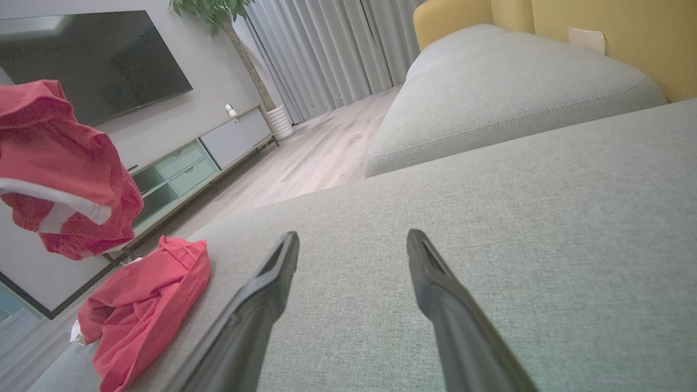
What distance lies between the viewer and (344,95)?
365.3 centimetres

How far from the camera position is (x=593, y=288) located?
0.142 metres

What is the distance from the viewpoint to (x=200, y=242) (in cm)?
37.5

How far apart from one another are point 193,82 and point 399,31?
2342mm

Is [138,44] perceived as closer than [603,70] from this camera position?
No

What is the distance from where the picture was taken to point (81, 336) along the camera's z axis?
1.133ft

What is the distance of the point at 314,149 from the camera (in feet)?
7.596

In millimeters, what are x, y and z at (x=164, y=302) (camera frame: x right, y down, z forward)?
(-187, 86, 269)

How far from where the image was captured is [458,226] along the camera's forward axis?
0.736 feet

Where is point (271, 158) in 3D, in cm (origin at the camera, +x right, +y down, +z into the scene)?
(-79.2, -61.2, 275.5)

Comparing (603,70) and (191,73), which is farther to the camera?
(191,73)

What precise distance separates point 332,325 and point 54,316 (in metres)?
2.308

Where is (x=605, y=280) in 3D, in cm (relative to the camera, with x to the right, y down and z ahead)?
(14.2, 3.5, 14.3)

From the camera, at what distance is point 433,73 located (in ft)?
3.090

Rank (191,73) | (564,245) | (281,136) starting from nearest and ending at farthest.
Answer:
1. (564,245)
2. (191,73)
3. (281,136)

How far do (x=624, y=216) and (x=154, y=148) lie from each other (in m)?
2.834

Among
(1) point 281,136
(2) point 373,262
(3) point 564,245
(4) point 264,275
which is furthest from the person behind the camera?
(1) point 281,136

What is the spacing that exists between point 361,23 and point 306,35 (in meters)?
0.724

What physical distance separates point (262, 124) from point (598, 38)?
2863 millimetres

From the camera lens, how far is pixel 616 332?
0.404 ft

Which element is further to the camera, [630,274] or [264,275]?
[630,274]

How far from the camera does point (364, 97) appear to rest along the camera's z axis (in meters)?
3.590

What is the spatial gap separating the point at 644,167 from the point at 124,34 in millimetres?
3093
